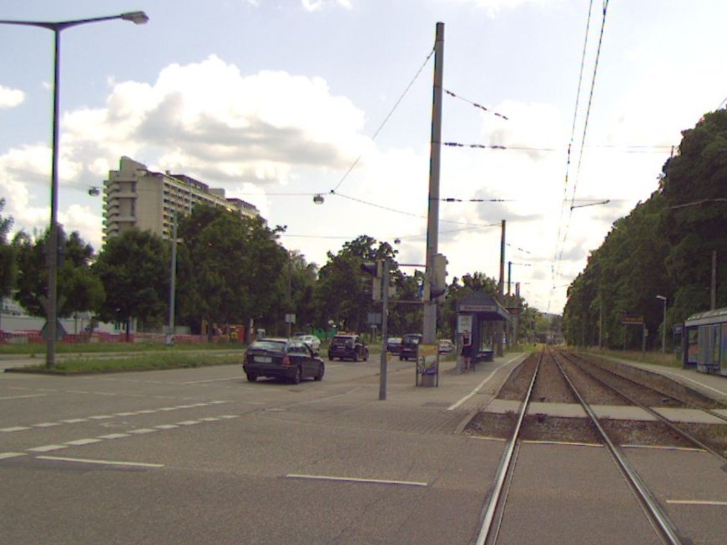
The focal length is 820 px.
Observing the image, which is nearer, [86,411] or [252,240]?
[86,411]

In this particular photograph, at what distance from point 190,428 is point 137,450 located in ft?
7.05

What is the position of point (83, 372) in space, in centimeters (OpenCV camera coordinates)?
(-781, 274, 2373)

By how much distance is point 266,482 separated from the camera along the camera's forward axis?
7.72 m

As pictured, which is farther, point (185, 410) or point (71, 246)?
point (71, 246)

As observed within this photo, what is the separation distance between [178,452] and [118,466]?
117 centimetres

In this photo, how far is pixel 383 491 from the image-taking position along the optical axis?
299 inches

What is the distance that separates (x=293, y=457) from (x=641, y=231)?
221ft

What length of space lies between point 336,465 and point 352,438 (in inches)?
96.5

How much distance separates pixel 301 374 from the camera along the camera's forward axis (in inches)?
1137

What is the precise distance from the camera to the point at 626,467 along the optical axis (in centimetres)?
935

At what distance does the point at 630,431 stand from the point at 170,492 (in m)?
9.57

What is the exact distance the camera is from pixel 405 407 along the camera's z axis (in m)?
15.8

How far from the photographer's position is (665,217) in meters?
62.1

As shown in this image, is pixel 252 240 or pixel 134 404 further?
pixel 252 240

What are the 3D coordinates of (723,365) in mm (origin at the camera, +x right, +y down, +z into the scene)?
(14594, 3577, 31988)

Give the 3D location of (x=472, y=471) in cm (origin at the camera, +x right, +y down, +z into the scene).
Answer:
(120, 210, 882)

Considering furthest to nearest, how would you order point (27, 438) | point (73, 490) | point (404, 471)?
1. point (27, 438)
2. point (404, 471)
3. point (73, 490)

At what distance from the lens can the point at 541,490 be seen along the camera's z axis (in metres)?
7.77

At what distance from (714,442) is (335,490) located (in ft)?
23.3

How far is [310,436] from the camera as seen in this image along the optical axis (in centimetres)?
1118

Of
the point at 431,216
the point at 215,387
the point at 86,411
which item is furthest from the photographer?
the point at 431,216

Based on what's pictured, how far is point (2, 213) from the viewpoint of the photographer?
46.6m
